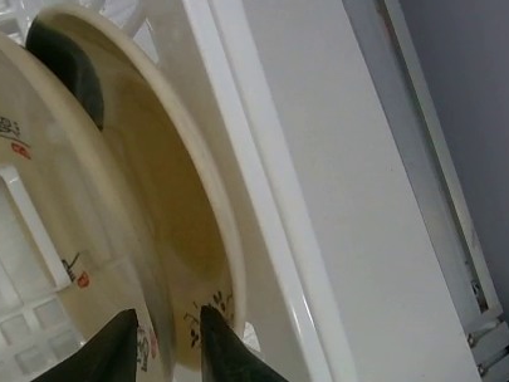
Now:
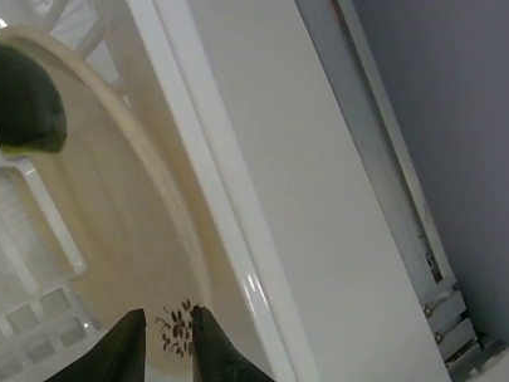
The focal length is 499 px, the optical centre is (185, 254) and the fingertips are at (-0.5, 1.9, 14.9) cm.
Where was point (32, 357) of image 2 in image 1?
[24, 367]
